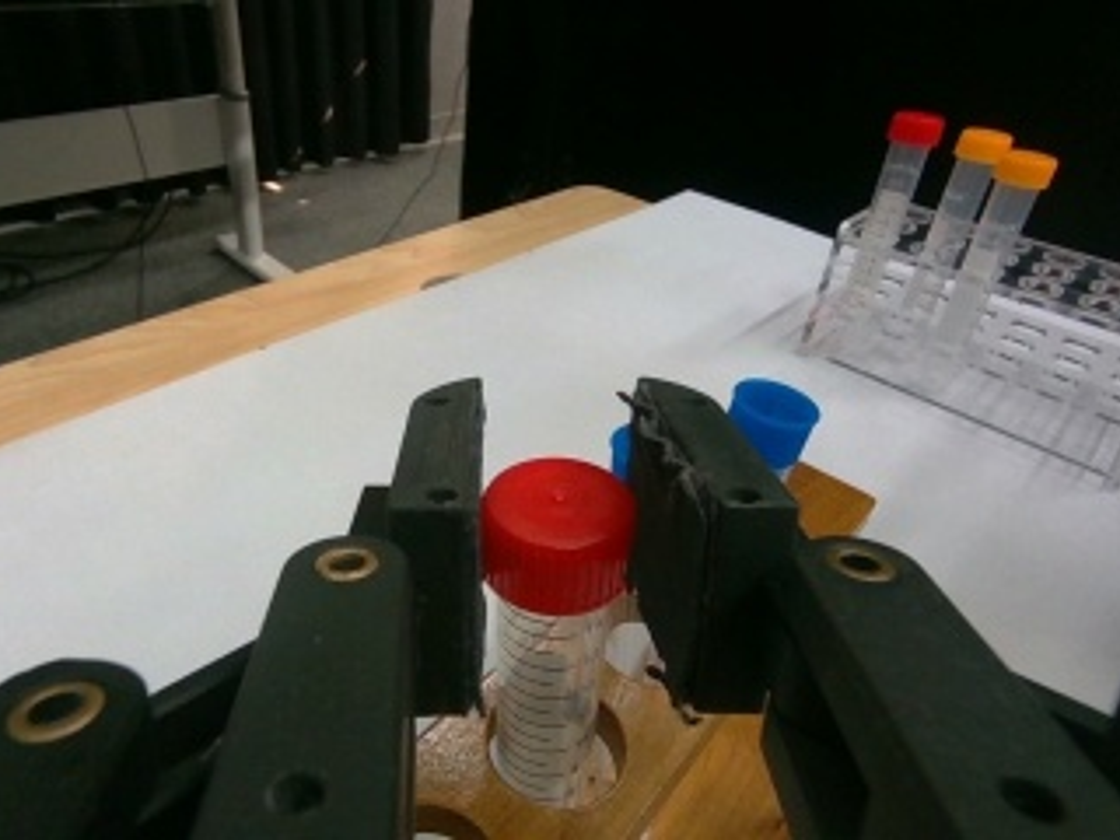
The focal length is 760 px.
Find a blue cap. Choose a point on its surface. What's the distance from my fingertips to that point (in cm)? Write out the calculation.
Where the fingertips would meet: pixel (556, 465), depth: about 11.2 cm
Blue cap: pixel (778, 414), depth: about 14.3 cm
Ahead = object depth - fingertip depth = 14.3 - 11.2 = 3.1 cm
Right of the fingertips: about 4.5 cm
Down from the fingertips: about -0.8 cm
Total distance = sqrt(ahead^2 + right^2 + down^2) = sqrt(3.1^2 + 4.5^2 + (-0.8)^2) = 5.5 cm
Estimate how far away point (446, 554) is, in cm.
7.6
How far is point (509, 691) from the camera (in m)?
0.096
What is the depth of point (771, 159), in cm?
110.5
